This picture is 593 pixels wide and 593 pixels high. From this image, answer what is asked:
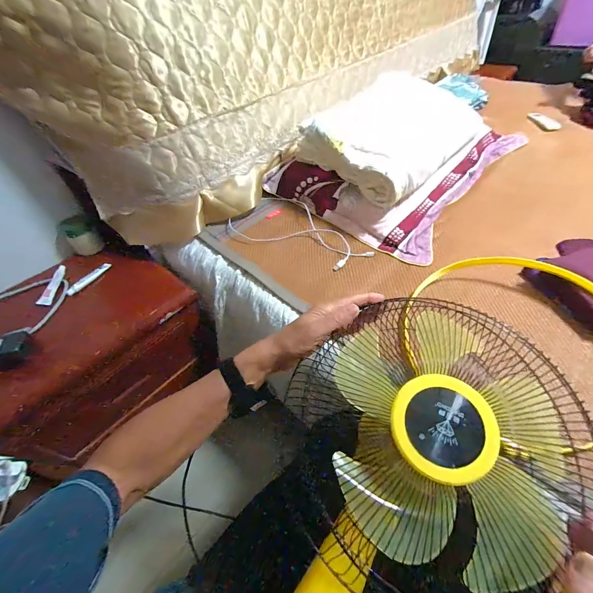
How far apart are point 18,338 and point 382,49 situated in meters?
1.32

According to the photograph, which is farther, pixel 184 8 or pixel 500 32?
pixel 500 32

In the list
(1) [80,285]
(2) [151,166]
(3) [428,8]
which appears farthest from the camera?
(3) [428,8]

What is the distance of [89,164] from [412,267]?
79.3 cm

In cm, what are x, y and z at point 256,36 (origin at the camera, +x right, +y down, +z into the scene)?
(-9.4, -61.5, 70.5)

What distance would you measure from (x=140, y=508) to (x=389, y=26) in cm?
163.5

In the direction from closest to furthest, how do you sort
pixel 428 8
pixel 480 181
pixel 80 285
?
pixel 80 285
pixel 480 181
pixel 428 8

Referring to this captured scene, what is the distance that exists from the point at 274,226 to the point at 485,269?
506 mm

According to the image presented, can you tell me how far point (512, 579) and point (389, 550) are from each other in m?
0.11

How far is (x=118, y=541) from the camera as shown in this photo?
28.17 inches

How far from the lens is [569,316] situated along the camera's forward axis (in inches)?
21.10

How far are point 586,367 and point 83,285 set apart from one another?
3.445ft

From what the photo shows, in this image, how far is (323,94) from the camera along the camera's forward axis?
2.883ft

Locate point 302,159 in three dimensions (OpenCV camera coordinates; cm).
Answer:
(1.5, -37.3, 80.8)

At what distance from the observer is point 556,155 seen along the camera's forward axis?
87.1cm

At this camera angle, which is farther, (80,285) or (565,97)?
(565,97)

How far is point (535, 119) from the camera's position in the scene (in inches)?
41.72

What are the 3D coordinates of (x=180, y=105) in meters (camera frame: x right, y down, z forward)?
(-0.253, -0.416, 0.647)

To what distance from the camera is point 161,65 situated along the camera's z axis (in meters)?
0.60

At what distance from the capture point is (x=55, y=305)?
73.2cm

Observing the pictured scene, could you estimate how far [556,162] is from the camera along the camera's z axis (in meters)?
0.84

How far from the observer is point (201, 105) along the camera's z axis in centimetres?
66.5

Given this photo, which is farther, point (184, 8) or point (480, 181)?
point (480, 181)
